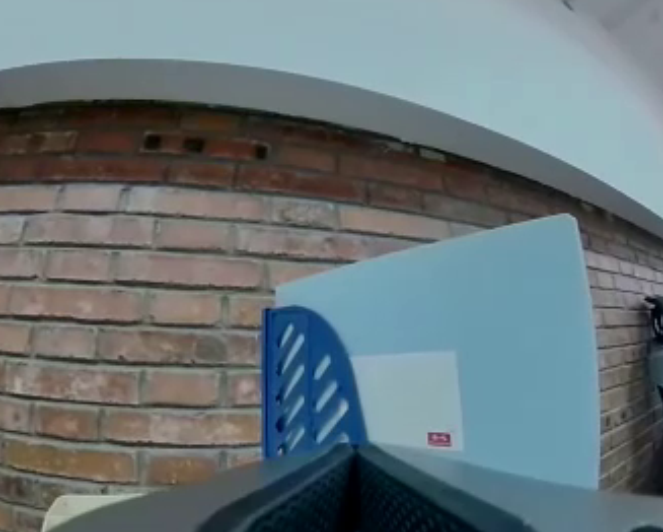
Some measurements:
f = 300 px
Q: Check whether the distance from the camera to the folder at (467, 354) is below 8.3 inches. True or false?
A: true
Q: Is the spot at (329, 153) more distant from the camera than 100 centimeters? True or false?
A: false
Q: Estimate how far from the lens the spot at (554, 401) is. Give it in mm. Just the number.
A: 113
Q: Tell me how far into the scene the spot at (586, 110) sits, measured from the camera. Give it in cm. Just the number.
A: 66.5
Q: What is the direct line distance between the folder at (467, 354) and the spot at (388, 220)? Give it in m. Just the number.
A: 0.446
